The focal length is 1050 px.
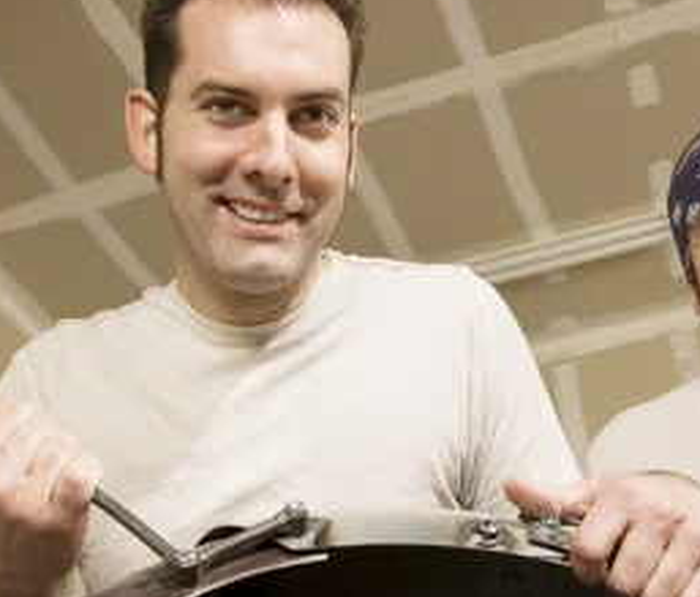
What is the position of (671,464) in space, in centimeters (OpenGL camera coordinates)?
(32, -17, -103)

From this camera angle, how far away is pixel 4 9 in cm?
238

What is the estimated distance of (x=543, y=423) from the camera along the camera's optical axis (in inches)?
37.6

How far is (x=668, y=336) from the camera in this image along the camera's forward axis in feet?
9.72

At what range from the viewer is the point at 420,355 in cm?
97

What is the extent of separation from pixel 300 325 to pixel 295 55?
25 centimetres

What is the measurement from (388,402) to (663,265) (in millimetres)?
2138

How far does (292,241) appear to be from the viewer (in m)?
0.98

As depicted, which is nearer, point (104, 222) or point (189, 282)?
point (189, 282)

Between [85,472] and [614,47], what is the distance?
2049 mm

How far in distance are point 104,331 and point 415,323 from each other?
1.01ft

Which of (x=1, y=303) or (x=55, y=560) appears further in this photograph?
(x=1, y=303)

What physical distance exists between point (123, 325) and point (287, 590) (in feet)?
1.92

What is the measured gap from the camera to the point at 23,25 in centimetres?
241

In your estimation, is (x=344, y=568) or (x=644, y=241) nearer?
(x=344, y=568)

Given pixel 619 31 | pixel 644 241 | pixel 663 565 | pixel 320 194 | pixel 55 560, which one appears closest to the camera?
pixel 663 565

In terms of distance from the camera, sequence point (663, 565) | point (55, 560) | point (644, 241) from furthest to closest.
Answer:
point (644, 241), point (55, 560), point (663, 565)

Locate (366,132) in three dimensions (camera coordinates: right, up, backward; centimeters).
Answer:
(5, 39, -258)

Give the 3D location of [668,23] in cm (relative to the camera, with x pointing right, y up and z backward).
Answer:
(72, 62, -234)

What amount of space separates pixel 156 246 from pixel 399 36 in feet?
2.89

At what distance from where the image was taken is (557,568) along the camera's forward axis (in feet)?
1.69

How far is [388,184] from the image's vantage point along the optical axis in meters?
2.69

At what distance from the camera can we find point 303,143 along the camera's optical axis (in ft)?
3.28
